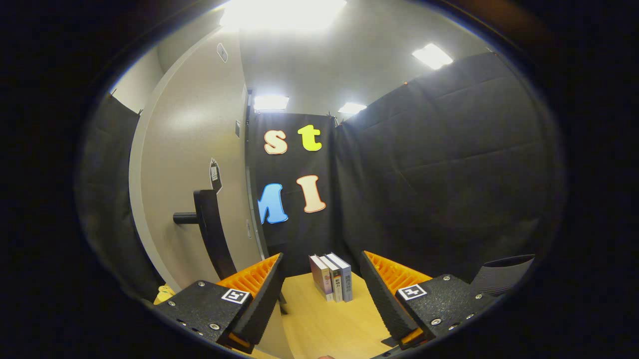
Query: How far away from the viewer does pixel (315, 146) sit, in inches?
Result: 48.9 in
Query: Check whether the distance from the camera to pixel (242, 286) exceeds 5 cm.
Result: Yes
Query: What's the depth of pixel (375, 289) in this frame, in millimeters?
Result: 93 mm
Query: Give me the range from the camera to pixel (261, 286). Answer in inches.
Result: 3.2 in
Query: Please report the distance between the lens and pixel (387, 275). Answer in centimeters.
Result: 9.4 cm
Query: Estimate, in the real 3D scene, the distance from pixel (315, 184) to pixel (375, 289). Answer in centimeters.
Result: 110.3 cm
